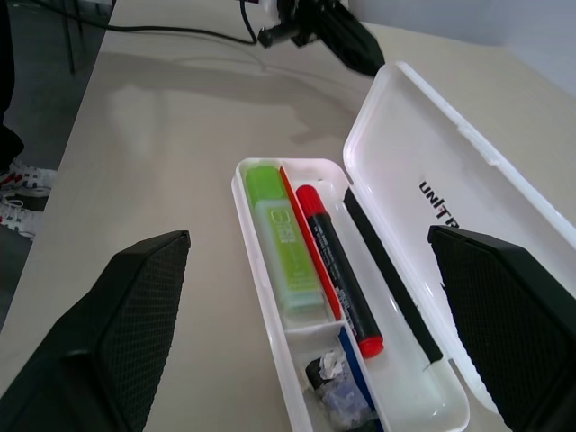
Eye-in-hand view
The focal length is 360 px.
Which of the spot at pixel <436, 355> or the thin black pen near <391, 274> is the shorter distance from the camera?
The spot at pixel <436, 355>, by the look of it.

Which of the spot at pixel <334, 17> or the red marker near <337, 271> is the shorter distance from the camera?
The red marker near <337, 271>, by the look of it.

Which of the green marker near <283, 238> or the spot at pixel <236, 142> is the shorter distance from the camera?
The green marker near <283, 238>, by the look of it.

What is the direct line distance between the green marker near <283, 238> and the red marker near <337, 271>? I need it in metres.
roughly 0.039 metres

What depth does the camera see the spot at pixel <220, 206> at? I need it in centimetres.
Estimated at 25.5 centimetres.

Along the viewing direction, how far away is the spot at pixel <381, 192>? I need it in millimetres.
Depth: 256 millimetres.

